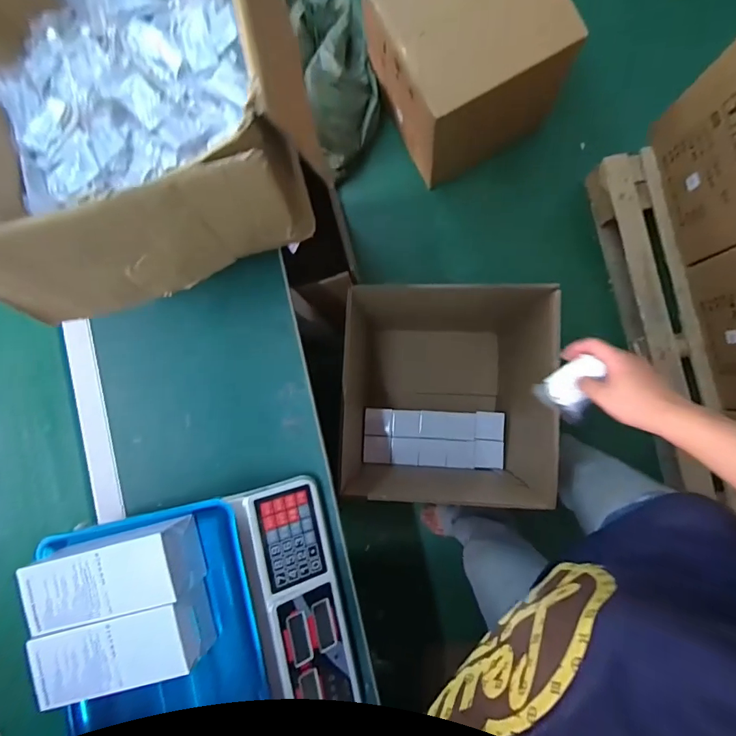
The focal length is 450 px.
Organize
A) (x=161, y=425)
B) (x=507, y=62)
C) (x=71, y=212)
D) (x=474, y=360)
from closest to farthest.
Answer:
(x=71, y=212), (x=161, y=425), (x=507, y=62), (x=474, y=360)

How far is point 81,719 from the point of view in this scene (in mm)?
536

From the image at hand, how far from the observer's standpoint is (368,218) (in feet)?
4.797

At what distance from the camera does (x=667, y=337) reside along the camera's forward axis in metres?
1.245

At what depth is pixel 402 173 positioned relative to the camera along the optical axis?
1.409m

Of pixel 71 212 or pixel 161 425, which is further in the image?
pixel 161 425

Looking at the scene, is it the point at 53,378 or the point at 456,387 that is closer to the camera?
the point at 53,378

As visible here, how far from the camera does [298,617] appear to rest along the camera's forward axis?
1.857ft

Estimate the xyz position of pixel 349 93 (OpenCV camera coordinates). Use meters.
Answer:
(-0.056, -0.824, 1.355)

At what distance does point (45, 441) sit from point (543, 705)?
0.759 m

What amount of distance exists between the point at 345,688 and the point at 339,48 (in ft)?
5.043

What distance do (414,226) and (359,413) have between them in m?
0.643

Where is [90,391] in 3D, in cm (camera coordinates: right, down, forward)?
(-42.4, 3.6, 69.0)

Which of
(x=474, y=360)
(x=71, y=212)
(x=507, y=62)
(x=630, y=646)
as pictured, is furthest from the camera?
(x=474, y=360)

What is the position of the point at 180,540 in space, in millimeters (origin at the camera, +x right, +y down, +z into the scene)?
(-210, 193, 505)

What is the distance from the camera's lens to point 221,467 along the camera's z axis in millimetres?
703

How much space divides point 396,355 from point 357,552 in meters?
0.622

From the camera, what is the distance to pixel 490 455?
47.11 inches

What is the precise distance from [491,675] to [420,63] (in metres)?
1.220

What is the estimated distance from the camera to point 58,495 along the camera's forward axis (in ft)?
2.300

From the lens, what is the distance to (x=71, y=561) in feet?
1.563

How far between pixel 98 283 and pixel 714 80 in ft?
4.255
